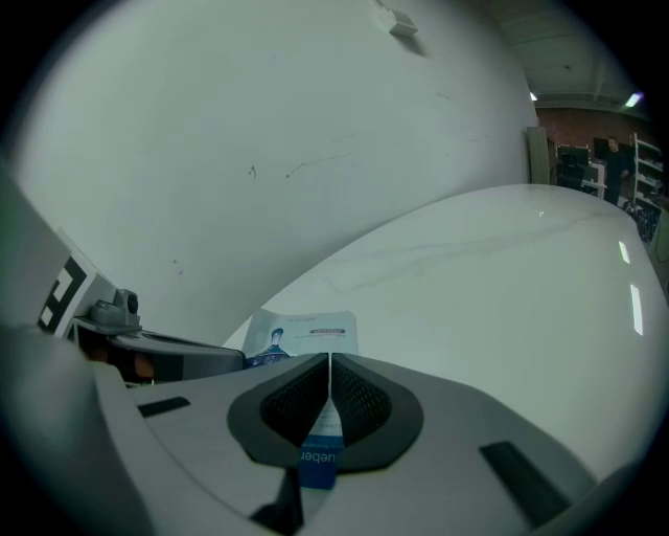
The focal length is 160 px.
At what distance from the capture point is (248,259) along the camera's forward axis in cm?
30.6

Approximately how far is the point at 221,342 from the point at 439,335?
470mm

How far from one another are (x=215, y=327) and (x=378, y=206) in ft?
1.61

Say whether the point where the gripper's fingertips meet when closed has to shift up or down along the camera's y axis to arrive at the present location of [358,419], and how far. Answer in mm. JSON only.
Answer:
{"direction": "down", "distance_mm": 25}

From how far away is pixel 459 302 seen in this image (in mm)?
126

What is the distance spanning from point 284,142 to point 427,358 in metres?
0.38

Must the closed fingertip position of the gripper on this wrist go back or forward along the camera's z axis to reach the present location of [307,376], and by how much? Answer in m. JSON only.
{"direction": "back", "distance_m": 0.027}

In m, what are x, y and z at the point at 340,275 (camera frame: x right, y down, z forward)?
(0.013, 0.001, 0.245)

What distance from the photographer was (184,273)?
272mm

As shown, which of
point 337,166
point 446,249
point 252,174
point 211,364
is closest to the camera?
point 211,364

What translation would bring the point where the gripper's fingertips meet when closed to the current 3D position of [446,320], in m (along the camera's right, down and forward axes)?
(0.107, -0.013, 0.012)

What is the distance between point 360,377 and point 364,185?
0.35 metres

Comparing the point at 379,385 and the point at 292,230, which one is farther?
the point at 292,230

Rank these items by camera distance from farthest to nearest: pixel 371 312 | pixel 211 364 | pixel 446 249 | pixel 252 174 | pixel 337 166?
pixel 337 166 > pixel 252 174 > pixel 446 249 > pixel 371 312 > pixel 211 364

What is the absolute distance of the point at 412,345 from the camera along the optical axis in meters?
0.12

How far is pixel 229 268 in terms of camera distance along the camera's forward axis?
0.30 meters

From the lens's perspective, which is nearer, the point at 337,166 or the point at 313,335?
the point at 313,335

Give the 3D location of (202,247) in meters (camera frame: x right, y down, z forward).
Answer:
(-0.264, -0.057, 0.268)

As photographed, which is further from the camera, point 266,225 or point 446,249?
point 266,225

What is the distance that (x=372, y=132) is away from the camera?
27.1cm

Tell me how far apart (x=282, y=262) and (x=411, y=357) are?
29.2 cm

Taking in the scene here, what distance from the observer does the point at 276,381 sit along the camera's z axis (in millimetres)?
64

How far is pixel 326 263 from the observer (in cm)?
29.8

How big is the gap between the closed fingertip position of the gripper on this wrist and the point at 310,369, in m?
0.02

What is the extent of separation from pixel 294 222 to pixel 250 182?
0.377 feet

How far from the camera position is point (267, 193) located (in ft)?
0.89

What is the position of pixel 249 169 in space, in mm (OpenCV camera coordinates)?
(-154, -198, 244)
